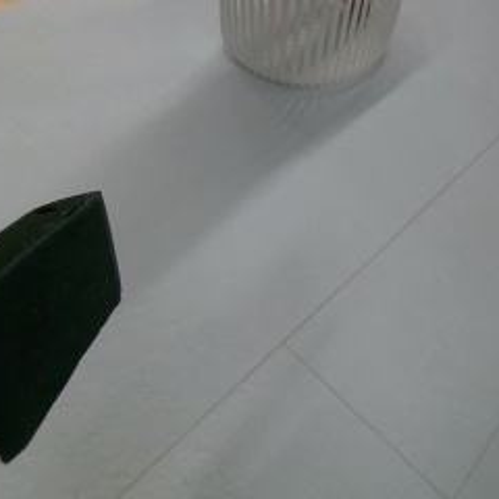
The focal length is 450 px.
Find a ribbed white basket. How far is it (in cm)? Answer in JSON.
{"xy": [308, 40], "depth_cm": 26.5}
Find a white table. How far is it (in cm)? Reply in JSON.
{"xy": [184, 208], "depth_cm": 23.5}
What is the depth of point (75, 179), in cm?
23.6
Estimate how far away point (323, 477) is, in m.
0.176
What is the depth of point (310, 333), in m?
0.208
